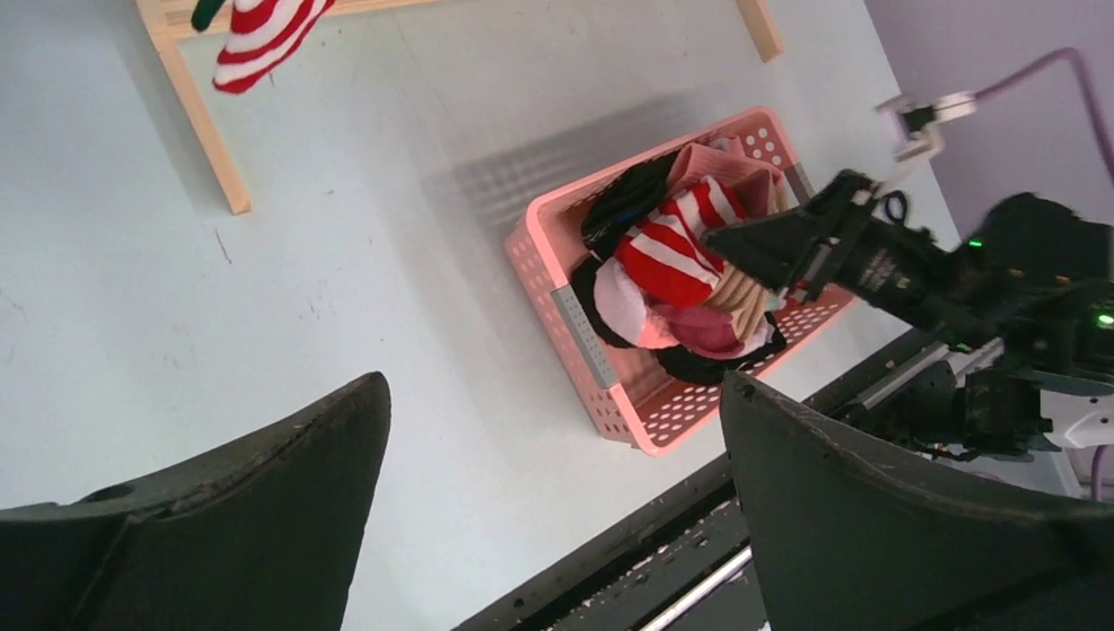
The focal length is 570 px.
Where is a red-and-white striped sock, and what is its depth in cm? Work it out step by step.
Location: (670, 266)
Opposite edges: (657, 210), (720, 273)
Apparent size = sqrt((720 - 657)^2 + (273 - 210)^2) = 89 px
True size ≈ 7.5 cm
Distance = focal length * true size / apparent size = 570 * 7.5 / 89 = 48.0 cm
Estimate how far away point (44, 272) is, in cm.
34.3
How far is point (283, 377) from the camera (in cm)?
39.0
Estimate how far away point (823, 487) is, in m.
0.092
